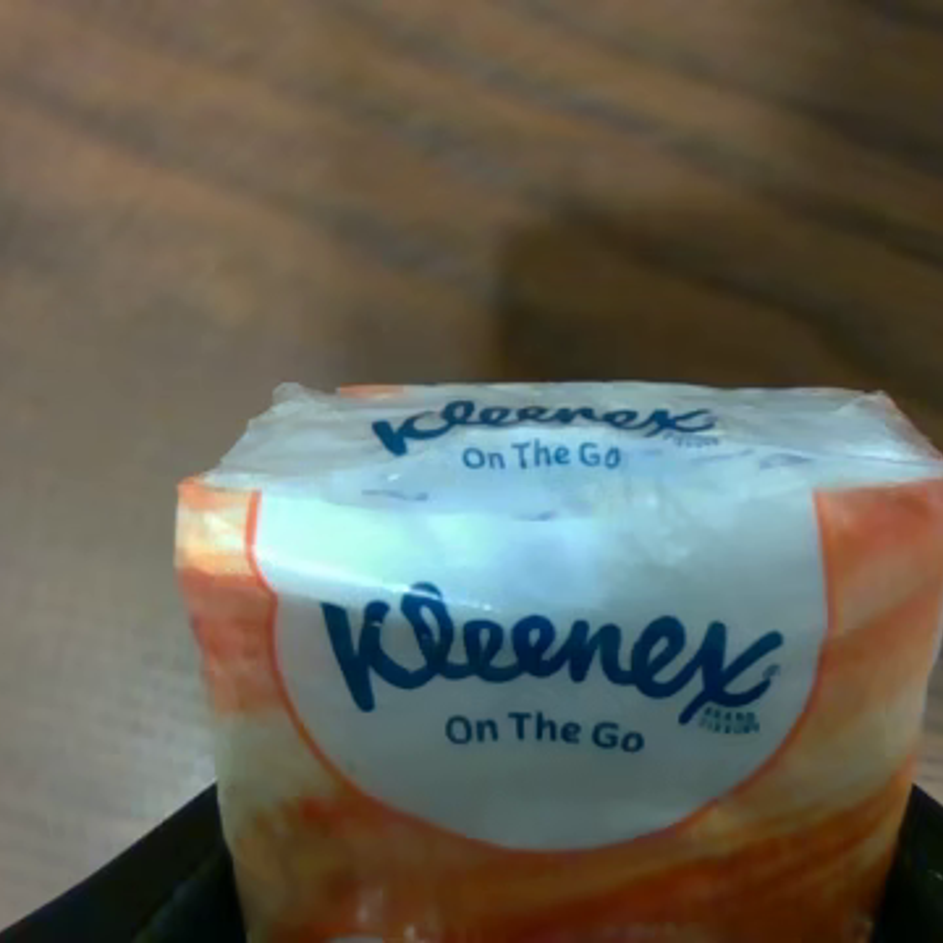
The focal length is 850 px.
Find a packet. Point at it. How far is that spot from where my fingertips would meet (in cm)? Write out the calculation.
Where the fingertips would meet: pixel (547, 773), depth ≈ 9.5 cm
Packet: pixel (569, 598), depth ≈ 5.7 cm
Ahead = object depth - fingertip depth = 5.7 - 9.5 = -3.8 cm
Right of the fingertips ≈ 0.2 cm
Down from the fingertips ≈ -2.5 cm
Total distance = √(ahead² + right² + down²) = √((-3.8)² + 0.2² + (-2.5)²) = 4.6 cm
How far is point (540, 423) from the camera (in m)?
0.065
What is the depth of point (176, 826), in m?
0.070
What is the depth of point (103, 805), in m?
0.126
